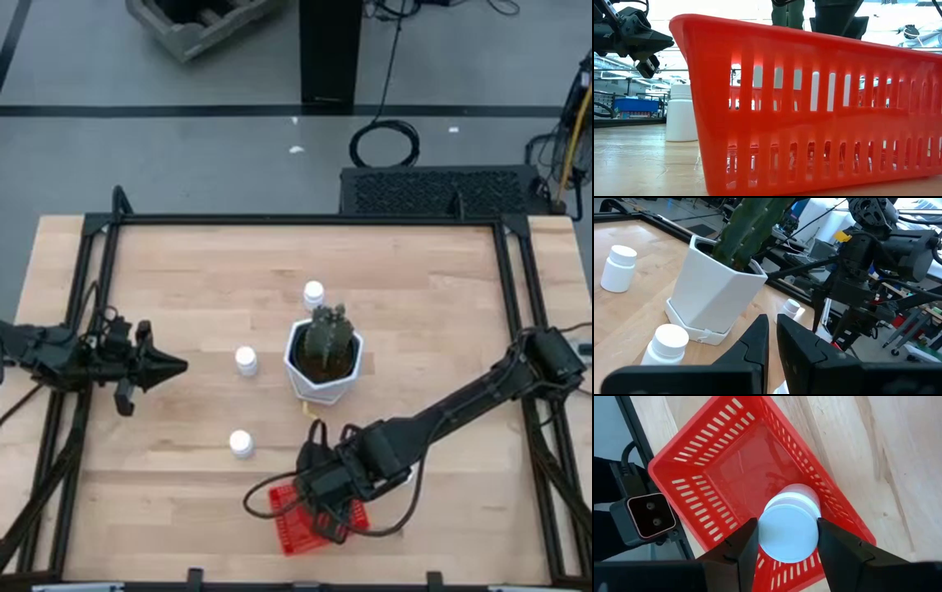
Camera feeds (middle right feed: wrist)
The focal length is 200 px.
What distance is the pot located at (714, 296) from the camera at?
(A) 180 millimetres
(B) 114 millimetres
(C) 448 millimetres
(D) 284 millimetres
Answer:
(D)
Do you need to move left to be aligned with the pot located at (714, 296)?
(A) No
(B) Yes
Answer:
(B)
